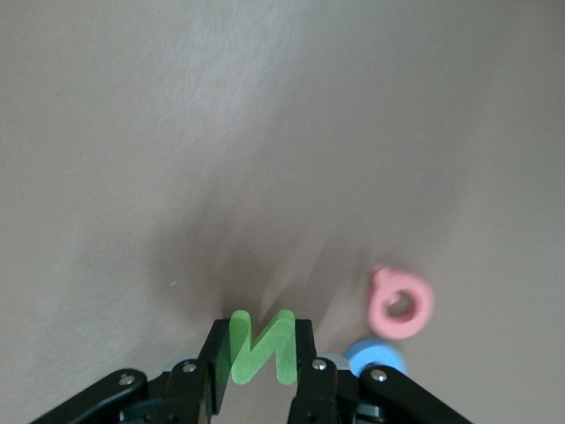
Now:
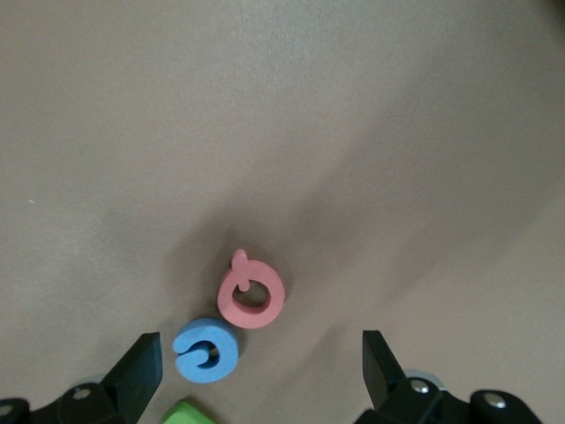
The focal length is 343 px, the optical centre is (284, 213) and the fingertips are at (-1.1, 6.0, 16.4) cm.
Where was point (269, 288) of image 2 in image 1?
[414, 293]
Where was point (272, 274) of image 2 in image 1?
[414, 279]
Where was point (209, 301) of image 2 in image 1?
[360, 325]
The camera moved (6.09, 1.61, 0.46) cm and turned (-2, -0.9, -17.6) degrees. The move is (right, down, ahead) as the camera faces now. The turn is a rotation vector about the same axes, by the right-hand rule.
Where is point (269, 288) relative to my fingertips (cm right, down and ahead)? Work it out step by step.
Match in image 1: (414, 293)
Lens distortion: small
Corrected for the turn = (414, 293) rotated by (2, 0.9, 17.6) degrees = (390, 317)
Parallax in x = 390 − 269 = 121 px
Pixels from centre = 390 − 284 = 106 px
Depth = (focal length × move right − pixels from centre × move ahead) ÷ parallax = (343 × 6.09 − 106 × 0.46) ÷ 121 = (2088.87 − 48.76) ÷ 121 = 2040.11 ÷ 121 = 16.9 cm
Right of the camera = (x − centre x) × depth ÷ focal length = (269 − 284) × 16.9 ÷ 343 = -0.7 cm
Down from the camera = (y − centre y) × depth ÷ focal length = (288 − 213) × 16.9 ÷ 343 = 3.7 cm
From the fingertips = (right, down, depth) − fingertips = (-0.7, 3.7, 16.9) − (-1.1, 6.0, 16.4) = (0.4, -2.3, 0.5) cm
Between the fingers? no
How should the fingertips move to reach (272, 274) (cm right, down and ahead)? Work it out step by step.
Match in image 1: (414, 279)
Lens distortion: small
Corrected for the turn = (414, 279) rotated by (2, 0.9, 17.6) degrees = (395, 304)
Parallax in x = 395 − 272 = 123 px
Pixels from centre = 395 − 284 = 111 px
Depth = (focal length × move right − pixels from centre × move ahead) ÷ parallax = (343 × 6.09 − 111 × 0.46) ÷ 123 = (2088.87 − 51.06) ÷ 123 = 2037.81 ÷ 123 = 16.6 cm
Right of the camera = (x − centre x) × depth ÷ focal length = (272 − 284) × 16.6 ÷ 343 = -0.6 cm
Down from the camera = (y − centre y) × depth ÷ focal length = (274 − 213) × 16.6 ÷ 343 = 3.0 cm
From the fingertips = (right, down, depth) − fingertips = (-0.6, 3.0, 16.6) − (-1.1, 6.0, 16.4) = (0.5, -3.0, 0.2) cm
Between the fingers? no
